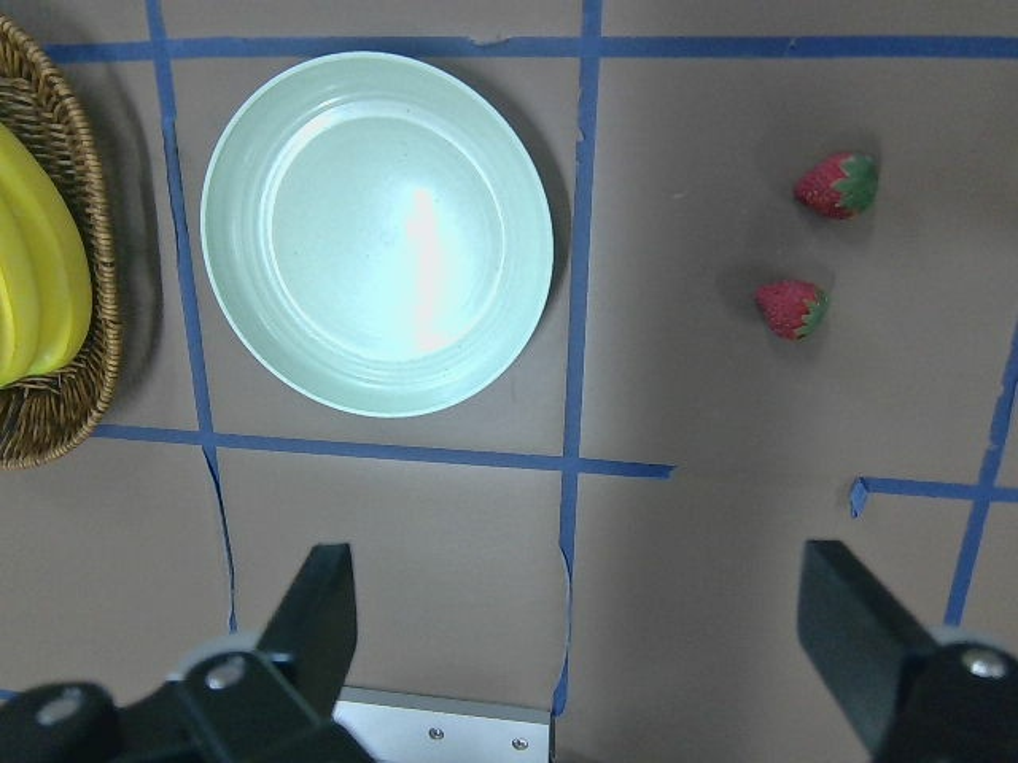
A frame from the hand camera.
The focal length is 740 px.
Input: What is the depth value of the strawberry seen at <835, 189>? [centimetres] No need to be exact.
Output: 36 cm
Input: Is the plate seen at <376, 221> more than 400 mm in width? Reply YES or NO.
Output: NO
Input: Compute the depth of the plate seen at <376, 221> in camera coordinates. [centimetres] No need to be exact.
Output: 41 cm
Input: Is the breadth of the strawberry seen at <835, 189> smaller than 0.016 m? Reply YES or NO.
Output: NO
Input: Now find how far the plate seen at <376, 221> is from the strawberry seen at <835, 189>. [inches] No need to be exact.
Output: 9 in
